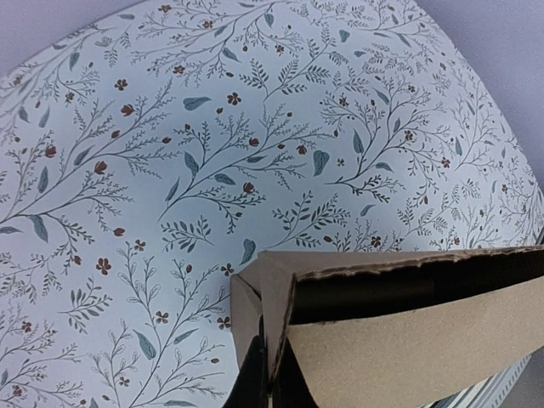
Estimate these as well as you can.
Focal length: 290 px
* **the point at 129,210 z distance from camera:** 275 mm
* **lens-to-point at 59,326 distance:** 231 mm
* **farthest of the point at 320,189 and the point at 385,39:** the point at 385,39
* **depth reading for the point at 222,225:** 292 mm
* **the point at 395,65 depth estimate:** 400 mm
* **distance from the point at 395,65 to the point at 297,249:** 332 mm
